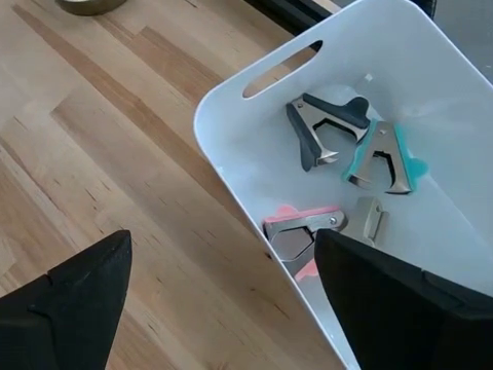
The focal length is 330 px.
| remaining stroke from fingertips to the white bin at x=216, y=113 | 0.10 m |
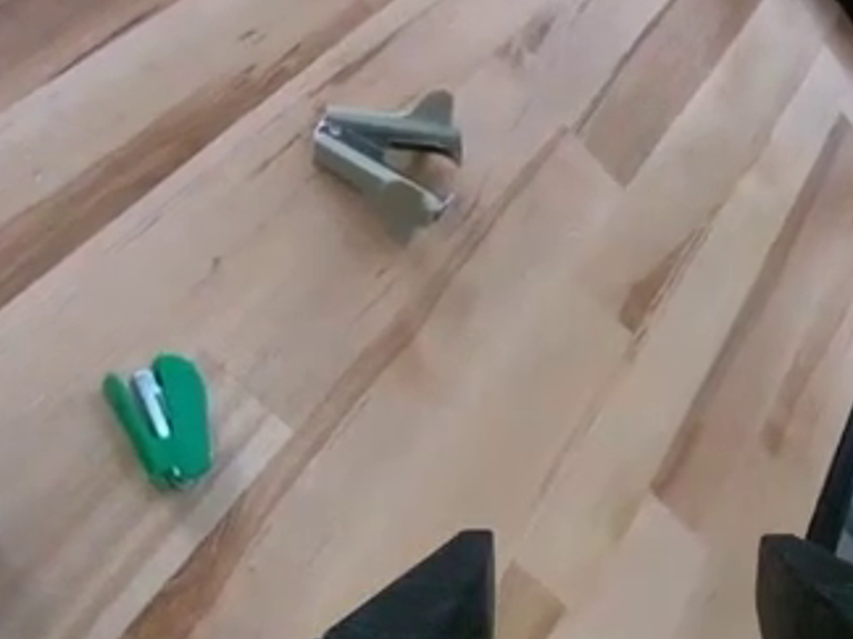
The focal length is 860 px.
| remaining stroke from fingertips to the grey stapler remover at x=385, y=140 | 0.25 m |
